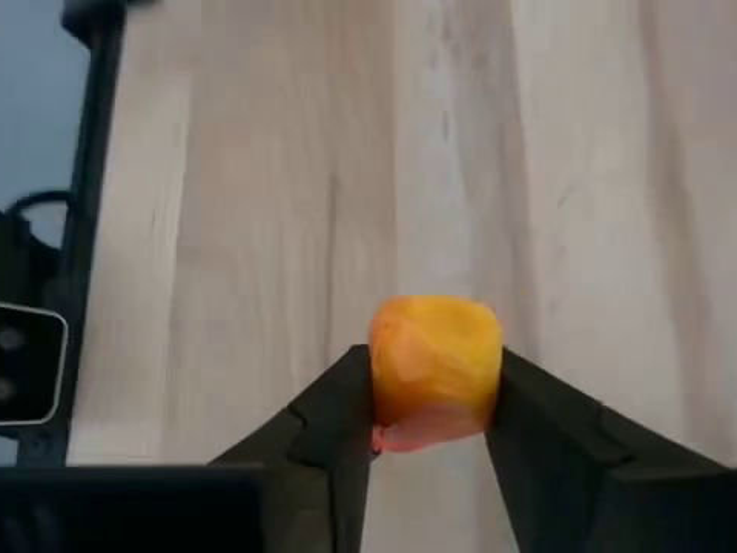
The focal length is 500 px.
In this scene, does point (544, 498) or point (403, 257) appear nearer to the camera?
point (544, 498)

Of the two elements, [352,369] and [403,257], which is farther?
[403,257]

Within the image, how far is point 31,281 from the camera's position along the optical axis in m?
0.20

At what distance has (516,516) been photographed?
8.2 centimetres

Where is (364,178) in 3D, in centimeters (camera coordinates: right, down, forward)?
(-0.1, -3.7, 18.6)

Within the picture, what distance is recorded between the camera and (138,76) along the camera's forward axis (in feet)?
0.77

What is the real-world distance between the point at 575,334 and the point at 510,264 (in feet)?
0.10

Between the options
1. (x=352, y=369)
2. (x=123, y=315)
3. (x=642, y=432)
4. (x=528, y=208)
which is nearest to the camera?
(x=642, y=432)

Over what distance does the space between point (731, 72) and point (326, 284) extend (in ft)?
0.50

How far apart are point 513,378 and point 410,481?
0.09m

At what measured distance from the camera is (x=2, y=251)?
0.633ft

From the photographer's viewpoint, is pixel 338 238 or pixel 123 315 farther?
pixel 123 315

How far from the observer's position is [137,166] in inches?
8.74

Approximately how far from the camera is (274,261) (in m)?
0.19

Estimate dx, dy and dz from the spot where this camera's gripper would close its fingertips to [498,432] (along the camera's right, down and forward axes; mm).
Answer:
(12, 9, -20)

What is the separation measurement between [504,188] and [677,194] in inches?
2.10

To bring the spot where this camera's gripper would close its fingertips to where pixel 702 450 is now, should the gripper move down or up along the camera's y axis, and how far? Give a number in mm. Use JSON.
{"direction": "down", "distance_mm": 30}

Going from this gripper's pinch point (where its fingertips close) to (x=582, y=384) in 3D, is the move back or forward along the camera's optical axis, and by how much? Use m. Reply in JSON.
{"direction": "forward", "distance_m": 0.039}

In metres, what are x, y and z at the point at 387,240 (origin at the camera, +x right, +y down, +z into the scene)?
(0.007, -0.013, 0.178)

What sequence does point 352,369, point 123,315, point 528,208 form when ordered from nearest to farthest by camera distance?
point 352,369, point 528,208, point 123,315

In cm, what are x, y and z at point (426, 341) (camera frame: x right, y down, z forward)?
(1.0, 1.1, 8.7)

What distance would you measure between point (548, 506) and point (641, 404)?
9.0 centimetres

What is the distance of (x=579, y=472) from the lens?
0.06m

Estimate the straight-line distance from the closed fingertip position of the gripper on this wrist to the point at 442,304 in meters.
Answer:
0.02

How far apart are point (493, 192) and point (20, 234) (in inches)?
7.53

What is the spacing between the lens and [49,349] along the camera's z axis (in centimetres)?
19.4

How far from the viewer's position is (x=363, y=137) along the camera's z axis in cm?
19.1
